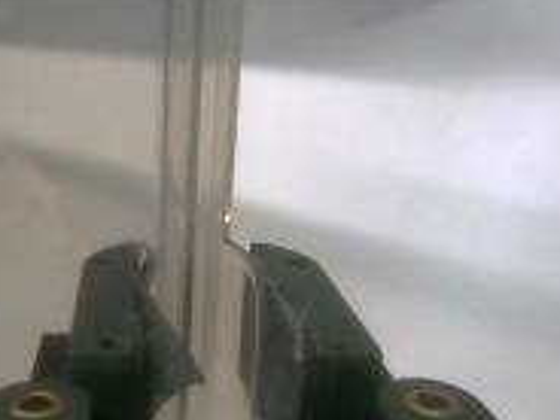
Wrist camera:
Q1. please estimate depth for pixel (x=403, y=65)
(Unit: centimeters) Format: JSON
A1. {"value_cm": 21.2}

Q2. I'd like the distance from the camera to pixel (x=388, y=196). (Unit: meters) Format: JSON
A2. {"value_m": 0.197}

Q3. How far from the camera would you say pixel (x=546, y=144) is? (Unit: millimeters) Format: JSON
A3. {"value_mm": 186}

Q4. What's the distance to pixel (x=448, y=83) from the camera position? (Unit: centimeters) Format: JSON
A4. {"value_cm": 20.4}

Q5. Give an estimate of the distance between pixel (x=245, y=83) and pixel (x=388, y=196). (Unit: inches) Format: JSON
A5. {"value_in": 2.7}

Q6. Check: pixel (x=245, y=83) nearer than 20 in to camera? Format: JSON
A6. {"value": true}

